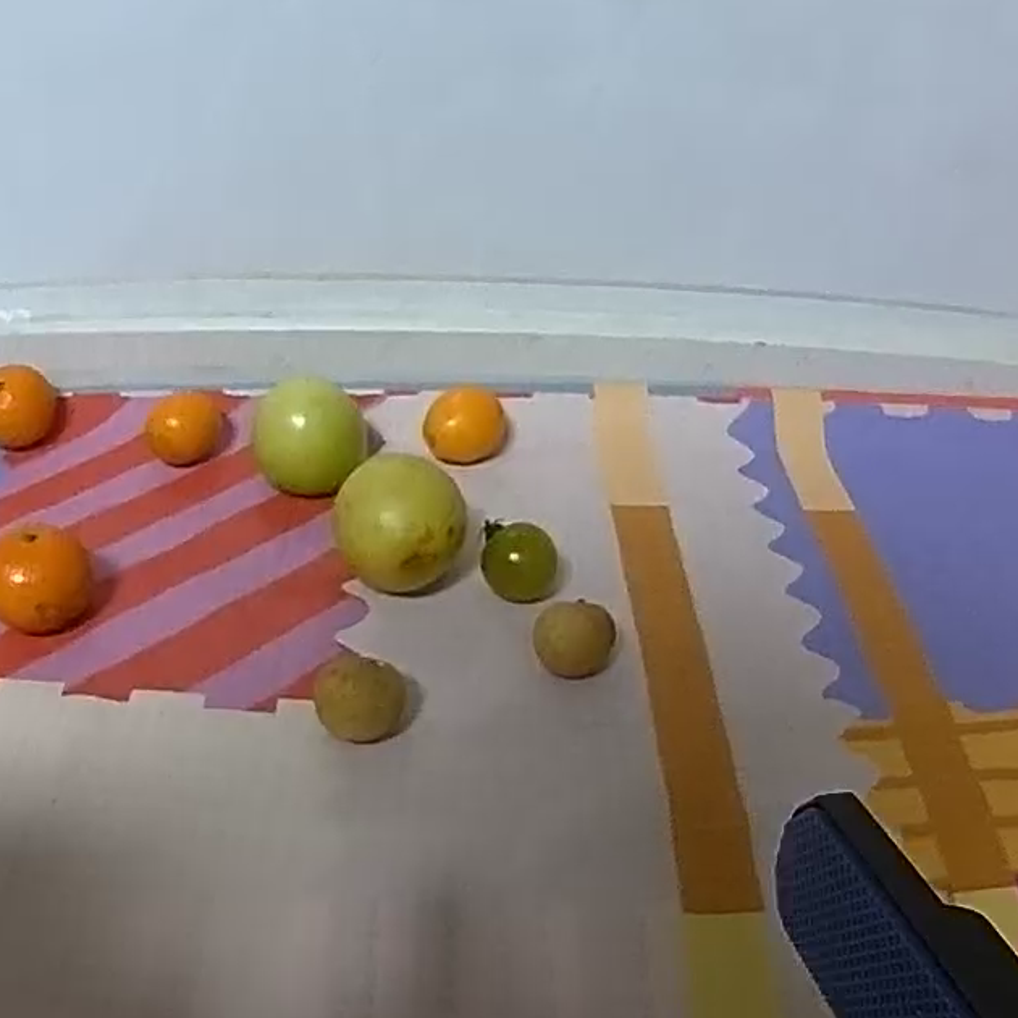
The real width of the green fruit near (314, 437) is roughly 4.8 centimeters.
When the orange near (34, 576) and the green fruit near (314, 437) are compared by camera distance, the farther is the green fruit.
